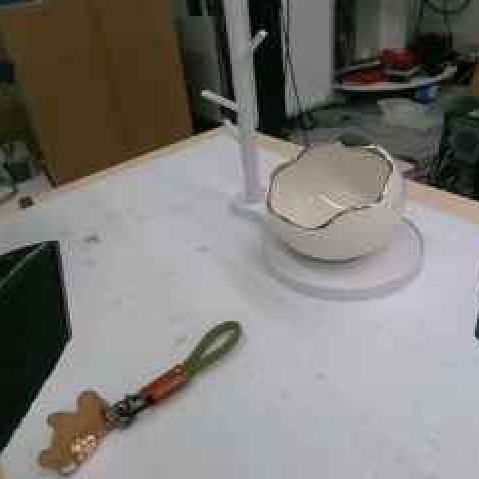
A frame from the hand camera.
Depth-wise, of the white bowl and the keychain, the nearer is the keychain.
To fit around the white bowl, the fingers should spread 0.13m.
Going straight from the keychain @ x=80, y=428 to the white bowl @ x=336, y=196 covers 0.32m.
